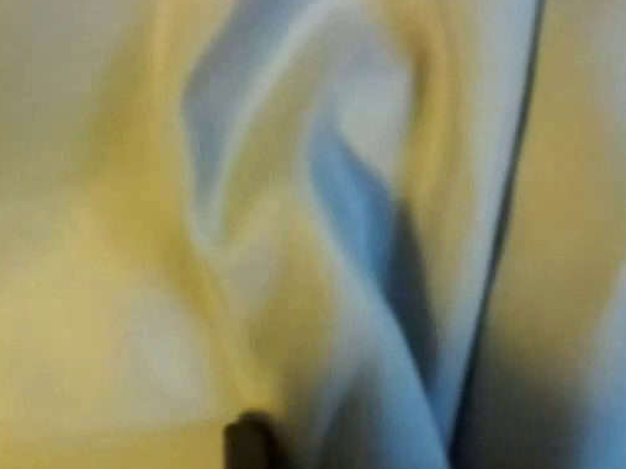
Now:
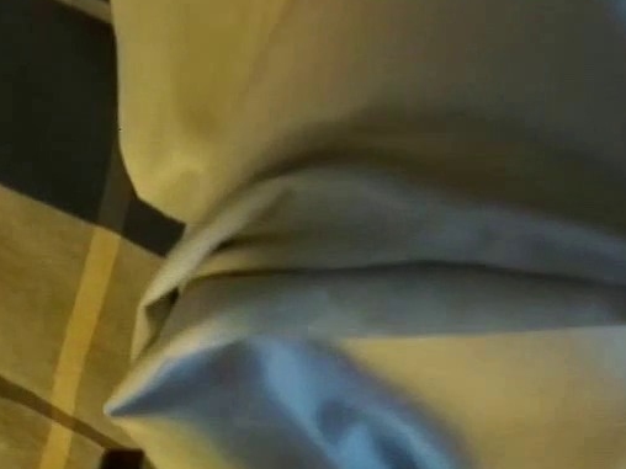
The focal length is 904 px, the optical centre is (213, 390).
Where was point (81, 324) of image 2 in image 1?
out of view
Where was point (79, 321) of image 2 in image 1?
out of view
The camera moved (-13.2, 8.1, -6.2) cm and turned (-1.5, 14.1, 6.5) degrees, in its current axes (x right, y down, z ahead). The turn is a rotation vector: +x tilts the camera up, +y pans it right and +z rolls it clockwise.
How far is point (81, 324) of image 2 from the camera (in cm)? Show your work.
Same point in image 1: out of view, so can't triangulate
Depth by eye ≈ 31.4 cm
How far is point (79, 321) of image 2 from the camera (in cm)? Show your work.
Same point in image 1: out of view, so can't triangulate
Depth by eye ≈ 31.4 cm
